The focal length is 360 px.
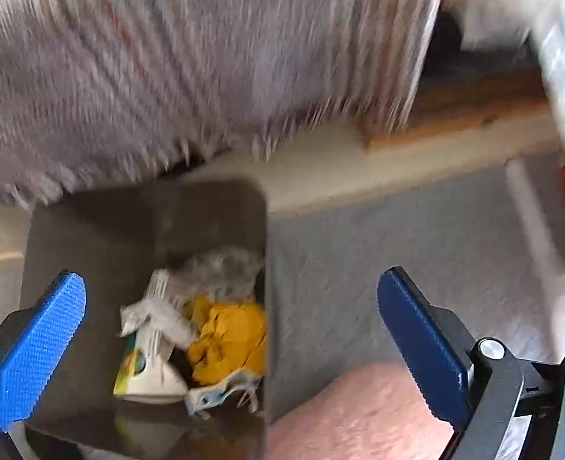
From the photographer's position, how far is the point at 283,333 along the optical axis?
0.416 m

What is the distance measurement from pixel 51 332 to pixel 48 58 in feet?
0.375

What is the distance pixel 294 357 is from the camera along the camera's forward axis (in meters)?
0.409

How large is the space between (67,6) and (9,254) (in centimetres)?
48.6

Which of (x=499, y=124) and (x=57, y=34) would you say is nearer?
(x=57, y=34)

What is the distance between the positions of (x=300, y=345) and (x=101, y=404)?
0.226 meters

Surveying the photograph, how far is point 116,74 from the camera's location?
0.464 feet

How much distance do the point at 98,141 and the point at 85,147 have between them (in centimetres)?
1.2

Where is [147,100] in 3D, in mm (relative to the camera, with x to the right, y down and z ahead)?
(-68, -64, 166)

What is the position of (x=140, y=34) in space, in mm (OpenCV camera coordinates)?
(-56, -78, 124)

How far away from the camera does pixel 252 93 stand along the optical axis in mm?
178

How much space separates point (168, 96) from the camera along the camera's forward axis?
167 millimetres

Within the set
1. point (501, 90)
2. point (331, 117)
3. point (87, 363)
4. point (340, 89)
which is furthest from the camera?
point (501, 90)

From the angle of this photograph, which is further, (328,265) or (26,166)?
(328,265)

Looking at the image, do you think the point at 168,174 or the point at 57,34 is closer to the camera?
the point at 57,34

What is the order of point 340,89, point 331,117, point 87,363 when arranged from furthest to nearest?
point 87,363
point 331,117
point 340,89

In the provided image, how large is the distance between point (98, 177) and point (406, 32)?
216mm

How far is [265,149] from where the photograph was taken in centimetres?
22.8

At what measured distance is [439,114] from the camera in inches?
15.43

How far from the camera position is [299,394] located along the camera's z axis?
1.300 feet

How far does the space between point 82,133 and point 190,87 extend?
7.2cm

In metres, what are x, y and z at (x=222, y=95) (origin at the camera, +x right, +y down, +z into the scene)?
(-0.030, -0.068, 0.175)

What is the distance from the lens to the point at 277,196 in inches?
16.74
